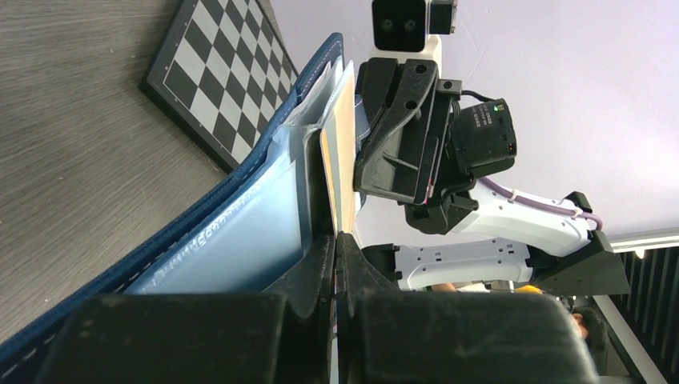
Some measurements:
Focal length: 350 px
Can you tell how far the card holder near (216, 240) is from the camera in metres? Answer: 0.091
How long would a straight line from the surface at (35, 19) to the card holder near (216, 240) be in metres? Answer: 0.258
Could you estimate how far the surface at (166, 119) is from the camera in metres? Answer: 0.333
